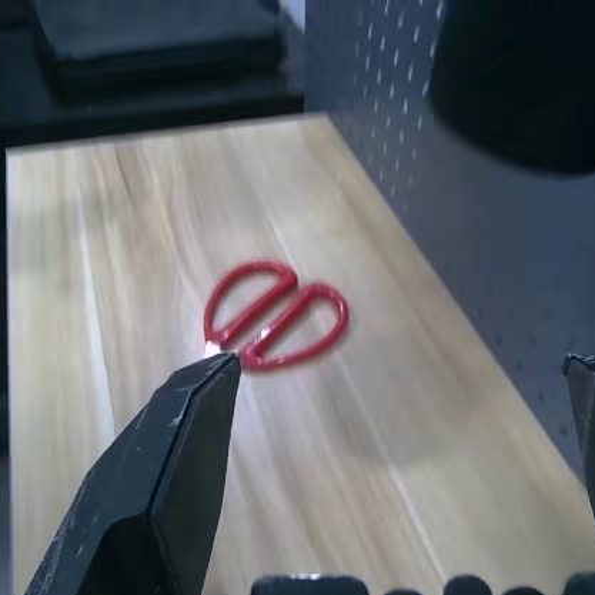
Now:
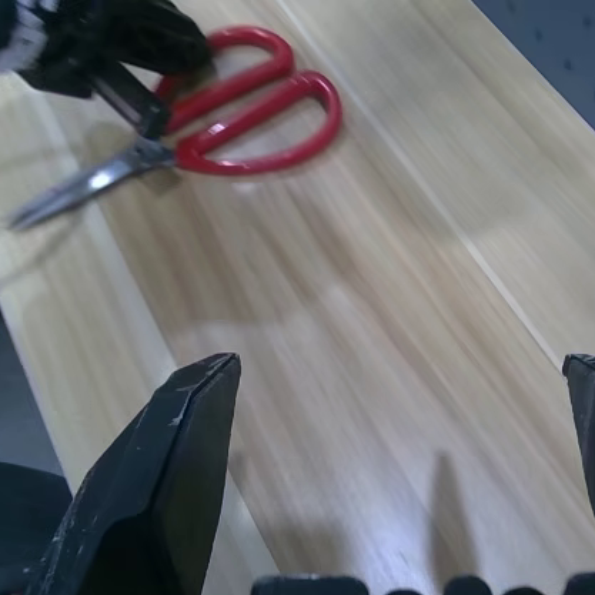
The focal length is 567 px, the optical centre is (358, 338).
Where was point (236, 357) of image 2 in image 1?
on the gripper
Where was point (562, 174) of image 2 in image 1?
[492, 421]
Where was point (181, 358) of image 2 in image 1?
hidden
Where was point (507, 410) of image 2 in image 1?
out of view
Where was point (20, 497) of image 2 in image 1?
out of view
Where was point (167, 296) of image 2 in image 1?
hidden
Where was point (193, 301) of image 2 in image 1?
hidden
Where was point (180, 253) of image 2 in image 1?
hidden
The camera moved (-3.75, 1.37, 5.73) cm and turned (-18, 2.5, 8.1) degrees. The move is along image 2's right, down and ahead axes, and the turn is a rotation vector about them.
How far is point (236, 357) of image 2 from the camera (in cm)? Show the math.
Same point in image 1: it moves with the camera, so can't triangulate
Depth ≈ 12.4 cm
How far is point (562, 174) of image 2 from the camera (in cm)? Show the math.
Same point in image 1: (492, 421)
Lens distortion: small
Without the rotation = (492, 421) rotated by (18, -2.5, -8.1) degrees = (465, 224)
Shift in x = 465 - 562 = -97 px
Pixels from centre = 465 - 358 = 107 px
Depth = (focal length * move right - pixels from centre * move ahead) / shift = (567 * (-3.75) - 107 * 5.73) / (-97) = (-2126.25 - 613.11) / (-97) = -2739.36 / (-97) = 28.2 cm
